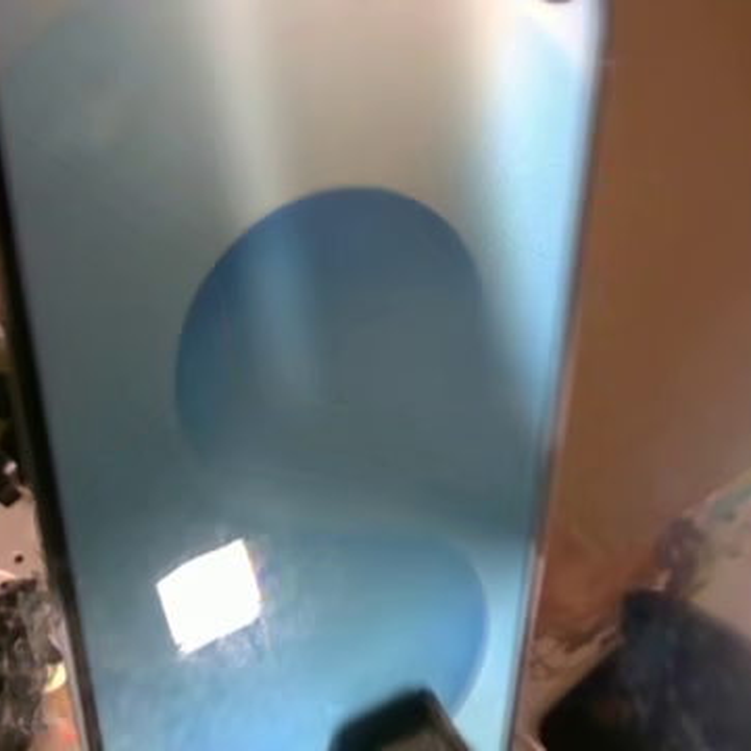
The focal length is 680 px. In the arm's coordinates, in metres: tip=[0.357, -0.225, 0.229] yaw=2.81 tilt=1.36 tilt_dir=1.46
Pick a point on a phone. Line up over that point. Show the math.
Phone: pixel (286, 174)
Where the gripper would land: (281, 562)
Gap right in the picture ≈ 0.038 m
Gap up in the picture ≈ 0.009 m
Picture right, in the arm's axes = (cos(yaw), sin(yaw)) = (cos(2.81), sin(2.81)) = (-0.946, 0.326)
Picture up, in the arm's axes = (-sin(yaw), cos(yaw)) = (-0.326, -0.946)
Move = gap right × picture right + gap up × picture up = 0.038 × (-0.946, 0.326) + 0.009 × (-0.326, -0.946) = (-0.039, 0.004) m
Goal = tip + move = (0.357, -0.225) + (-0.039, 0.004) = (0.318, -0.221) m
Distance to move = √((-0.039)² + 0.004²) = 0.039 m
Already lined up (within 0.02 m)? 0.039 ≥ 0.02, so no
